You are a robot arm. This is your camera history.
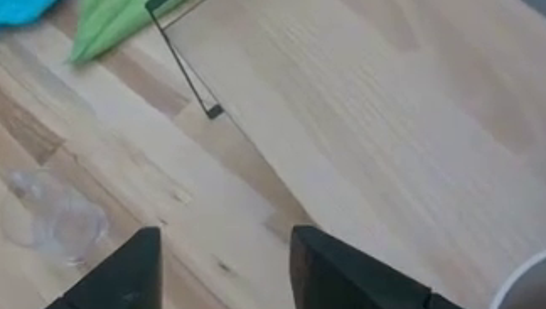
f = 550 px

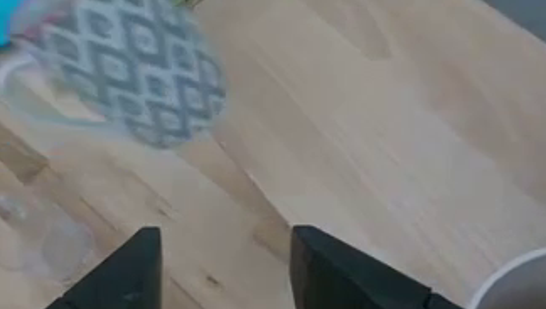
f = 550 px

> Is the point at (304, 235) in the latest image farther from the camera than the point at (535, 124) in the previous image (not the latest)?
No
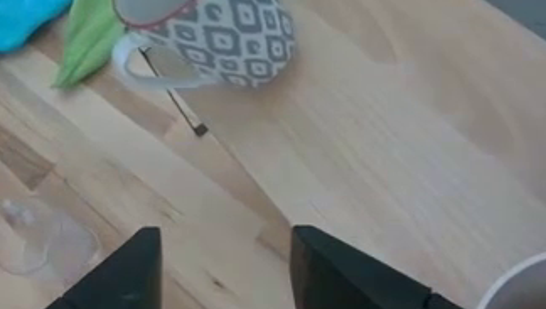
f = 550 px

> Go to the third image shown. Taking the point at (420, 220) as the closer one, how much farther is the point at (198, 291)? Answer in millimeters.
156
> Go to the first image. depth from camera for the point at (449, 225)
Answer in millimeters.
341
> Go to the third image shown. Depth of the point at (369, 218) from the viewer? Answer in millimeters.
351
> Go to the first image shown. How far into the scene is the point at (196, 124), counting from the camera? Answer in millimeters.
566
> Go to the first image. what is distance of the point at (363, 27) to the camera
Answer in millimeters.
403
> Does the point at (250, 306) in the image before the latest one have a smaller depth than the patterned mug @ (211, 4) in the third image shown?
No
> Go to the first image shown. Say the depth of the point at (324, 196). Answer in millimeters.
358
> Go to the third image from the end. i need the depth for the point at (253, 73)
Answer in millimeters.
403
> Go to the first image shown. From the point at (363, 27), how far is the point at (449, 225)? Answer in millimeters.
149
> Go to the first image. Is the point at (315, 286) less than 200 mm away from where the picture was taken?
Yes
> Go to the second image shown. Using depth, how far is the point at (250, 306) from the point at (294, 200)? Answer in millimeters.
167
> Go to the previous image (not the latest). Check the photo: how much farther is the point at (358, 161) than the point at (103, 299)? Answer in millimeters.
295
